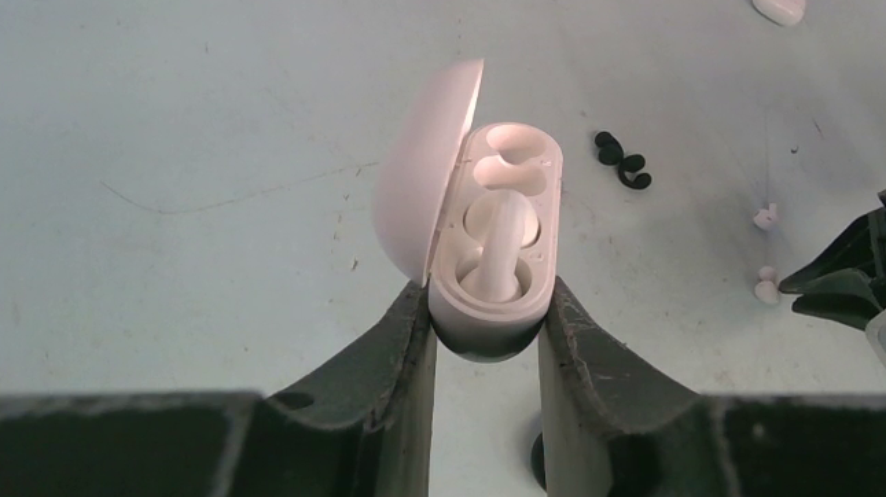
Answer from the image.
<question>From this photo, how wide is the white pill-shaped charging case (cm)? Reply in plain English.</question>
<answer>Around 3.9 cm across.</answer>
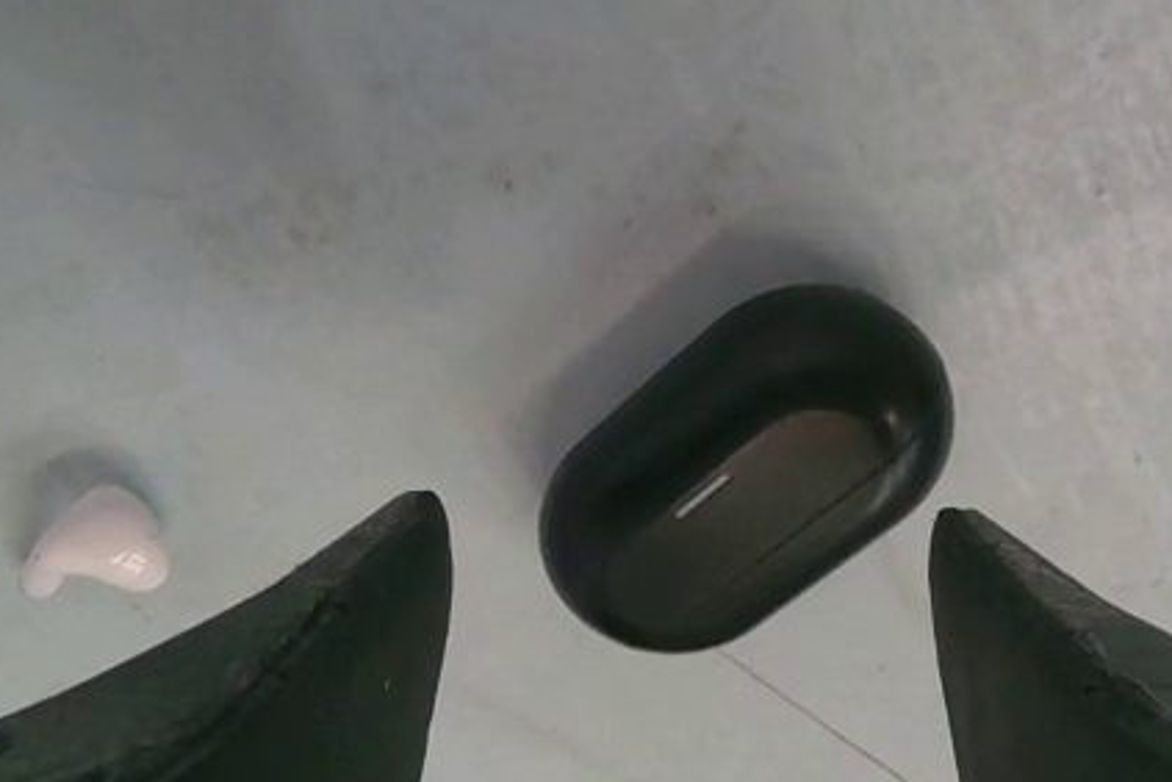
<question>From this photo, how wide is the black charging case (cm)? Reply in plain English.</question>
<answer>Around 3.8 cm across.</answer>
